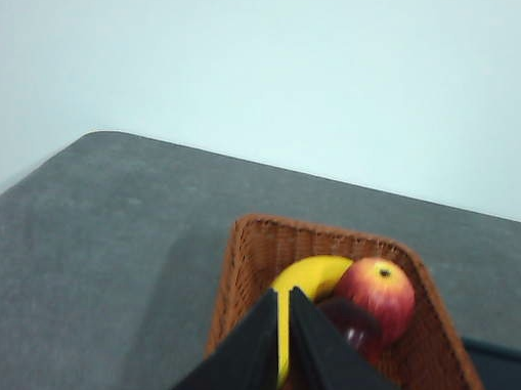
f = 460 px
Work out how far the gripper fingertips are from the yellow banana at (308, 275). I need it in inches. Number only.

11.9

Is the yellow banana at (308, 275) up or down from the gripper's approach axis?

down

